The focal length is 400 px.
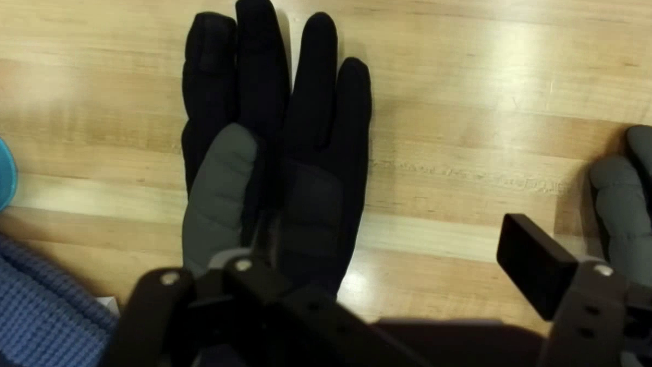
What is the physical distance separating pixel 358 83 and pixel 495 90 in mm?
93

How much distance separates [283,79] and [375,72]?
0.199 feet

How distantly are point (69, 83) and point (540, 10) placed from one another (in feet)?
1.015

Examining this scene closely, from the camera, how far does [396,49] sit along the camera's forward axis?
0.255 metres

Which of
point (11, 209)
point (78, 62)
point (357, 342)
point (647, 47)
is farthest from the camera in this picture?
point (11, 209)

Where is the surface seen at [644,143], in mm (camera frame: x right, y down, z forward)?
(187, -23, 238)

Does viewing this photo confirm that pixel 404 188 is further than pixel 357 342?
Yes

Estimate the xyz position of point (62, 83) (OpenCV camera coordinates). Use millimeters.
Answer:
(-182, -69, 272)

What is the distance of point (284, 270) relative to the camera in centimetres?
26.4

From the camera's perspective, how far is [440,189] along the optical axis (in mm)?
277

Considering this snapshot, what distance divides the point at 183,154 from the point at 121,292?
13.8cm

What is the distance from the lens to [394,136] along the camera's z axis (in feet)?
0.883

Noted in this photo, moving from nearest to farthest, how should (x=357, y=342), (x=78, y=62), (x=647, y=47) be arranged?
(x=357, y=342) → (x=647, y=47) → (x=78, y=62)

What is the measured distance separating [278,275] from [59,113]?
0.254 meters

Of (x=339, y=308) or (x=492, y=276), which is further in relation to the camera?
(x=492, y=276)

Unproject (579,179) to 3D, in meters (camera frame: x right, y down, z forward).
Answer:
(0.169, -0.003, 0.269)

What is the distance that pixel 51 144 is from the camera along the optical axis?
0.934 feet

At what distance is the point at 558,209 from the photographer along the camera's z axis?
0.903 feet

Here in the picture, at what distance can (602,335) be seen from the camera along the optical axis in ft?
0.274

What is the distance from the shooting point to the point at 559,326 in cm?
8.5

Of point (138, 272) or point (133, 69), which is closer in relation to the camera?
point (133, 69)

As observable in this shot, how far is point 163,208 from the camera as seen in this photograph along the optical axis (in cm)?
29.4

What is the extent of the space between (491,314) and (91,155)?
0.316 metres
